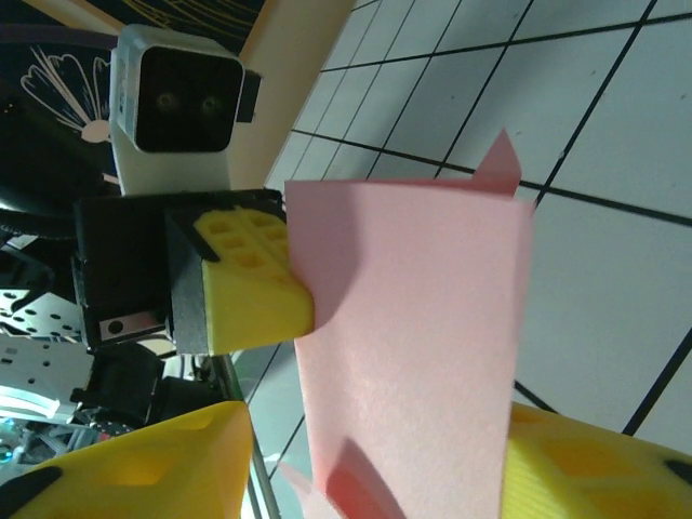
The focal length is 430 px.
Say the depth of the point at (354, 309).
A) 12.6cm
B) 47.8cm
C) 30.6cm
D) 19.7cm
A
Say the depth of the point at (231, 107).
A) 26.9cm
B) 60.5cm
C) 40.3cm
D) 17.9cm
D
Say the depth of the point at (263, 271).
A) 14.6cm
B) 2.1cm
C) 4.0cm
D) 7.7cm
A
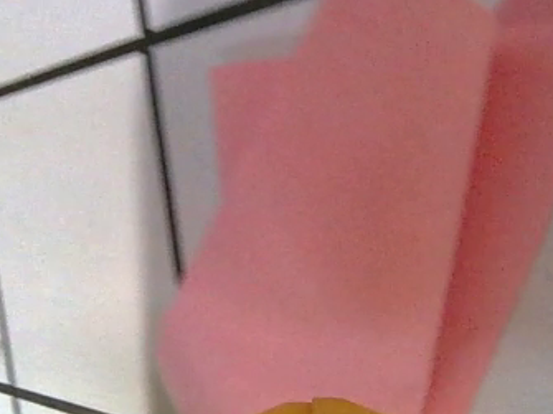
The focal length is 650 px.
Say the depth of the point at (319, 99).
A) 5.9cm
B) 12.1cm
B
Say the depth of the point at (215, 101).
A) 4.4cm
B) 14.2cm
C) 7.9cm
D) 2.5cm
B
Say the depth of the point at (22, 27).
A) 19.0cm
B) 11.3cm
A
